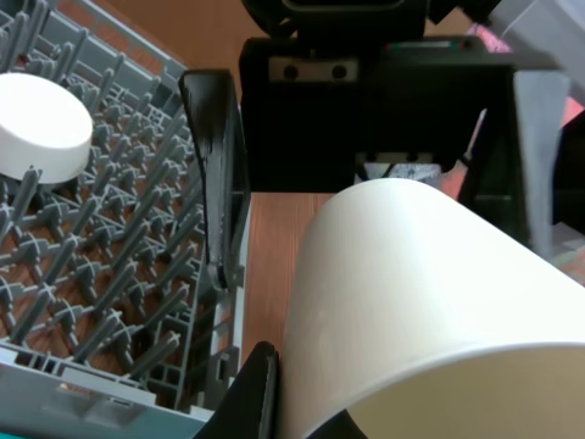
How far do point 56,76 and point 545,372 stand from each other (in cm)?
56.9

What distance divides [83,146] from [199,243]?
0.18 m

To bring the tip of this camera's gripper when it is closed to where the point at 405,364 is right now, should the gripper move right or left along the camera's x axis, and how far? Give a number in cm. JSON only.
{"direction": "right", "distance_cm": 1.8}

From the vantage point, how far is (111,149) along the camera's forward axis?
50.7 cm

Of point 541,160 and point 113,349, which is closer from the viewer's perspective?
point 541,160

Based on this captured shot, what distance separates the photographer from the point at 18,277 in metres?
0.35

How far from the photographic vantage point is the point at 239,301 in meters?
0.39

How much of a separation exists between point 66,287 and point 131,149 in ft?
0.72

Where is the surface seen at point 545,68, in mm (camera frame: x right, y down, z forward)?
(89, -53, 141)

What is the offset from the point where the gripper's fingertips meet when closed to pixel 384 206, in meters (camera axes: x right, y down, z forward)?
(0.028, -0.037, 0.010)

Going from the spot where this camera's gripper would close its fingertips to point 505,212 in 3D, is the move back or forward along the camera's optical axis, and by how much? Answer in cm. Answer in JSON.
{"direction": "forward", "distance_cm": 4.7}

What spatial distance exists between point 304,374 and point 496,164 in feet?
0.41

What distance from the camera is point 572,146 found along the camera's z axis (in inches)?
12.11

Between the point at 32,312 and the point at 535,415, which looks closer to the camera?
the point at 535,415

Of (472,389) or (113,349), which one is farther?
(113,349)

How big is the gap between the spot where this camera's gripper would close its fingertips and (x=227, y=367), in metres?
0.28

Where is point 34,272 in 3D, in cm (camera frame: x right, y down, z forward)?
(-23.9, 4.9, 35.9)

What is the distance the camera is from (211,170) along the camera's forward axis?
134mm

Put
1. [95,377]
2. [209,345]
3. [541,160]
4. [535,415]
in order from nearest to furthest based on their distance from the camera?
[535,415] < [541,160] < [95,377] < [209,345]

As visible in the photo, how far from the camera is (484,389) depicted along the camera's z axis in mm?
101

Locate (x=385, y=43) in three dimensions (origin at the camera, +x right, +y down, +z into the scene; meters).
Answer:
(0.037, -0.071, 0.160)

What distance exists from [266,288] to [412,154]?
16.92 inches

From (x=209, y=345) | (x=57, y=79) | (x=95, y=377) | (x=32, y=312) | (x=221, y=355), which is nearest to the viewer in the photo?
(x=95, y=377)

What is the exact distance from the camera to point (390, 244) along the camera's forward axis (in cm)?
8.5

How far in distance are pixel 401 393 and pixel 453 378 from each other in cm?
1.5

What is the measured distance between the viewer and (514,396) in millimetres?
95

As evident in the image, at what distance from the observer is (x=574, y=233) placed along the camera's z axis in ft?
1.07
